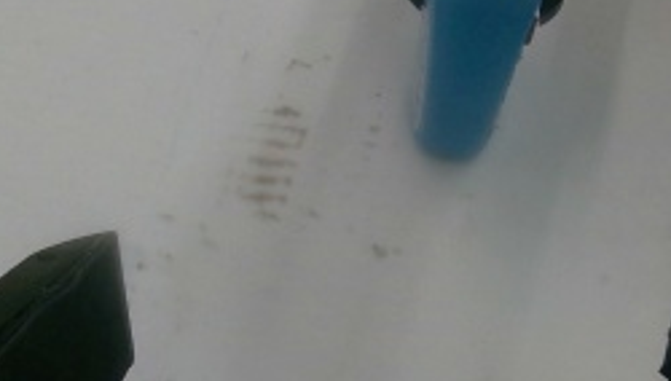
What is the distance between the surface at (532, 105) and the bottle at pixel (473, 36), measured point to point? Use centimeters. Answer in JSON. -> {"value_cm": 13.7}
What's the distance from my viewpoint to the bottle at pixel (473, 36)? Use centimeters. Answer in JSON. -> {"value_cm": 23.1}
How far off is the surface at (532, 105) from whoever took this picture? Use centimeters. Answer in JSON. -> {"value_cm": 35.2}
Find the depth of the surface at (216, 320). Use centimeters. Answer in JSON. -> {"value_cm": 32.1}
